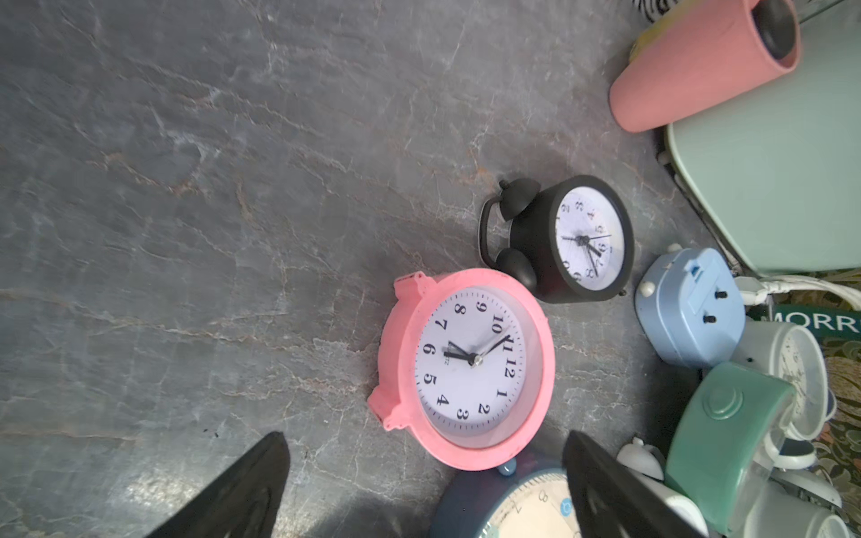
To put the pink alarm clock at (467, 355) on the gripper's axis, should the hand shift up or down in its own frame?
Down.
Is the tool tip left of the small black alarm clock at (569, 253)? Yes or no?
Yes.
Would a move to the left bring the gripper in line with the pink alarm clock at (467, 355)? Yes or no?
No.
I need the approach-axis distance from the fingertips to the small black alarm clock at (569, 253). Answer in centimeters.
About 14.0cm.
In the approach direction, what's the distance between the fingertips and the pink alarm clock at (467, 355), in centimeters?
About 8.2cm.
